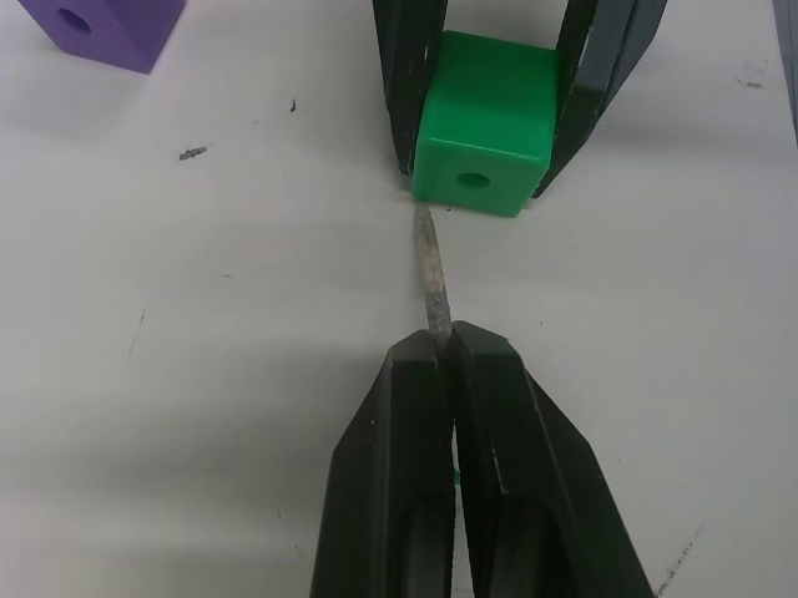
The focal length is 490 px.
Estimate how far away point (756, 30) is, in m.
0.146
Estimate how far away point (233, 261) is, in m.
0.119
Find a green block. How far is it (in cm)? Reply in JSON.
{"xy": [486, 131], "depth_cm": 10.1}
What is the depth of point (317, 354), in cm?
11.2
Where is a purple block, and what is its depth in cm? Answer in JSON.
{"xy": [122, 34], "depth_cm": 12.8}
